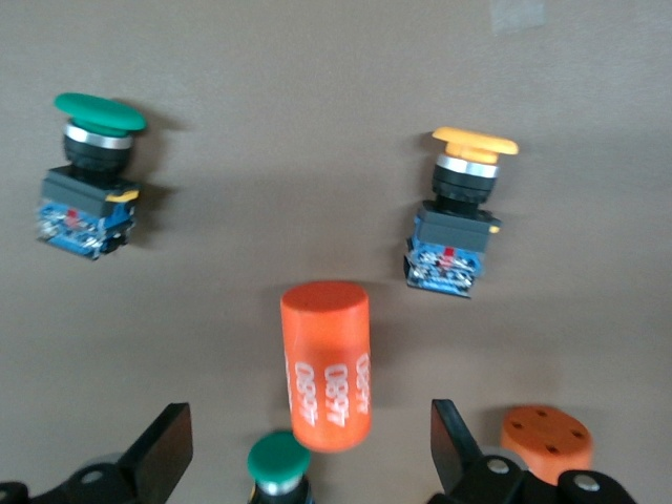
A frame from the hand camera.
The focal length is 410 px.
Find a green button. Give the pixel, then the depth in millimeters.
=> (279, 463), 245mm
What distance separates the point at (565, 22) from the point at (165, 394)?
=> Approximately 307mm
